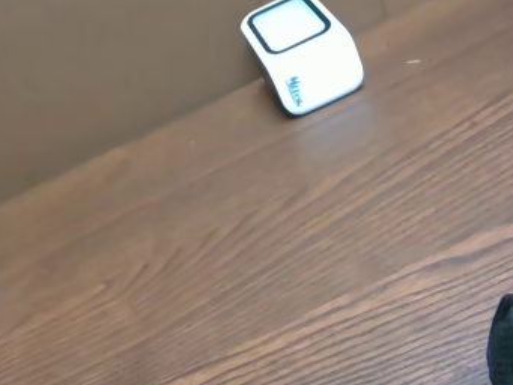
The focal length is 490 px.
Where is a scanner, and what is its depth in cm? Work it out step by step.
Pixel: (301, 54)
Opposite edges: (264, 71), (347, 29)
Apparent size = √((347 − 264)² + (71 − 29)²) = 93 px
True size ≈ 9.3 cm
Depth = focal length × true size / apparent size = 490 × 9.3 / 93 = 49.0 cm
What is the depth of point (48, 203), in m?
0.583
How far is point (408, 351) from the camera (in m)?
0.256
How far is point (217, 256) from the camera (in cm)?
38.1
